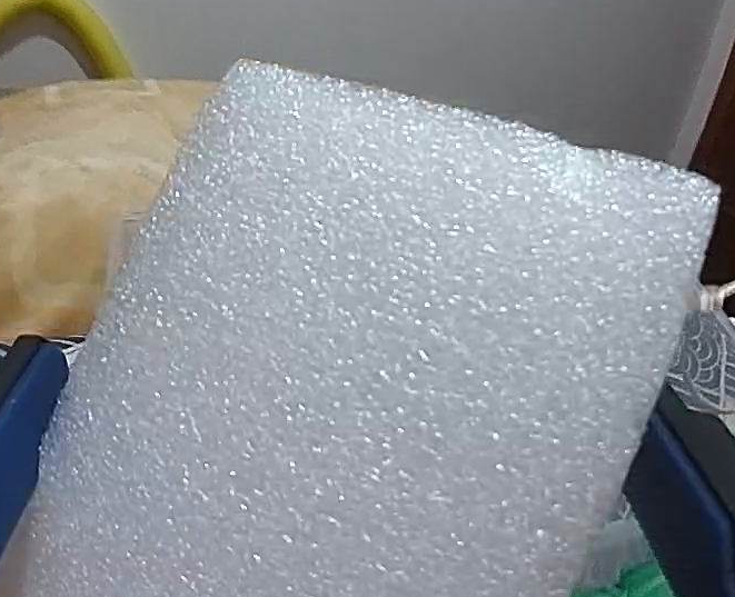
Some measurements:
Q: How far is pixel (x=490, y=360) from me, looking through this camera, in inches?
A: Somewhere near 3.5 inches.
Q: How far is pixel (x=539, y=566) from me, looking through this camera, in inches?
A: Somewhere near 3.2 inches.
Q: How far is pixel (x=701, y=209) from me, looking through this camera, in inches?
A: Somewhere near 3.6 inches.
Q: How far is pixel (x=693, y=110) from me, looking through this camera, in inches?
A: Somewhere near 87.5 inches.
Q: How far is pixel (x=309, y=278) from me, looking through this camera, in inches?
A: Somewhere near 3.7 inches.
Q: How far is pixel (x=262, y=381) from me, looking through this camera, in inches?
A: Somewhere near 3.6 inches.
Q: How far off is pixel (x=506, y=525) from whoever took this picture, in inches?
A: 3.3 inches from the camera.
